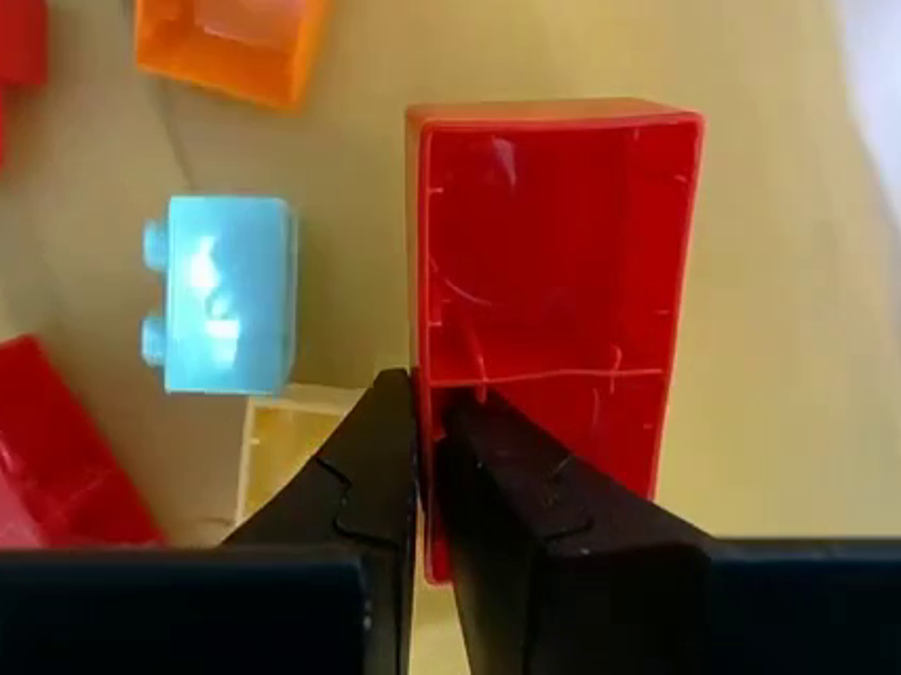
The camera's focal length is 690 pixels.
Question: Determine whether the light blue block at (220, 249) must move left or right to become horizontally centred in the image.
Answer: Right.

Question: From what you can see, is the light blue block at (220, 249) narrow enough to fit between fingers opened to 40 mm?
Answer: Yes.

